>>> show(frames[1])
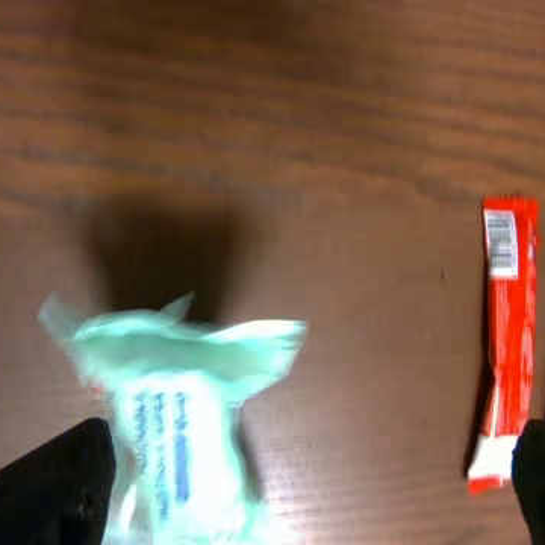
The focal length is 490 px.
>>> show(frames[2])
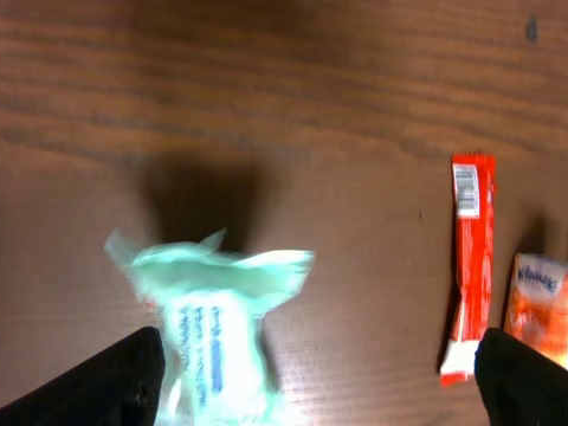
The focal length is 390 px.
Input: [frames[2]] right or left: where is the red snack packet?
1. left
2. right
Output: 2
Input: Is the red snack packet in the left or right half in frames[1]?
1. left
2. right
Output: 2
